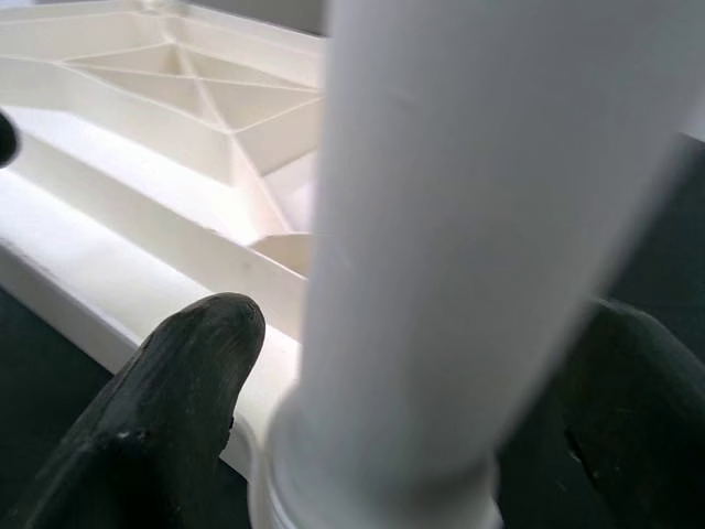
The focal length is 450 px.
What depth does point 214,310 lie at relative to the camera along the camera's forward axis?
8.1 cm

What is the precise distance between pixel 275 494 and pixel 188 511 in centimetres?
2.4

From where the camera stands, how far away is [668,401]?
0.211 feet

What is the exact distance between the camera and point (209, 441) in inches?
2.81

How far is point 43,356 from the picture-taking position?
148 millimetres

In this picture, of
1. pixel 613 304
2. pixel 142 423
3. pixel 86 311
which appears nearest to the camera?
pixel 142 423

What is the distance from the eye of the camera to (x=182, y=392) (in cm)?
6.3

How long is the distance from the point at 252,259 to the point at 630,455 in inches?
4.54

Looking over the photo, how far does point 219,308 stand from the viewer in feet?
0.27

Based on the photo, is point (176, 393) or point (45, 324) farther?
point (45, 324)

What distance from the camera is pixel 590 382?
0.08m

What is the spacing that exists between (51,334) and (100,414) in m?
0.12

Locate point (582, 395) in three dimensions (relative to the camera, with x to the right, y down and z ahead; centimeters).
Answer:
(4.0, 2.4, 7.8)

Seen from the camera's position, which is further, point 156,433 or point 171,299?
point 171,299

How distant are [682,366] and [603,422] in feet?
0.05

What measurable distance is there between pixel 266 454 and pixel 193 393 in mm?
33

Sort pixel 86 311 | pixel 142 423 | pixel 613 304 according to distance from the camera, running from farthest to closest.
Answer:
pixel 86 311, pixel 613 304, pixel 142 423

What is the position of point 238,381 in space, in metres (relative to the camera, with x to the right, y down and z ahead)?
(-0.022, 0.023, 0.085)

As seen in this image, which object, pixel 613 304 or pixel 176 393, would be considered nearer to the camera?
pixel 176 393

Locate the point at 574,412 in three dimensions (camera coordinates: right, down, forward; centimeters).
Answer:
(4.0, 2.7, 8.0)

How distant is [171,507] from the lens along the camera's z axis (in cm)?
6.1

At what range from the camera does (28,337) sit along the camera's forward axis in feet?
0.50

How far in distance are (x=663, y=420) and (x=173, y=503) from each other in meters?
0.07
